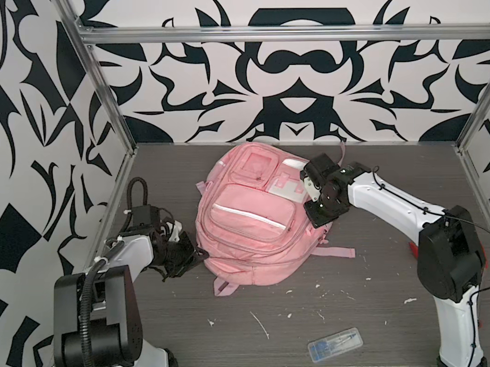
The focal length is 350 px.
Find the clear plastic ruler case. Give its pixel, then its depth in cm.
(319, 350), 79.9 cm
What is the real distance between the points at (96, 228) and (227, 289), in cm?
49.3
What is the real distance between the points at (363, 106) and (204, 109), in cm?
53.7
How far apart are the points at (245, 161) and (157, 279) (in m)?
0.46
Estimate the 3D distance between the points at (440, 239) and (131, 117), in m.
1.05
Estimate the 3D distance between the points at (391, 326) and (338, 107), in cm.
68.7
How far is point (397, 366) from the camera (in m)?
0.79
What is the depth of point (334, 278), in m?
0.93
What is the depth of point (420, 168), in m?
1.22
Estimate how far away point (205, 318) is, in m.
0.86
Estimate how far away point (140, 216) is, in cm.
76.8
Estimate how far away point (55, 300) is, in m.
0.46
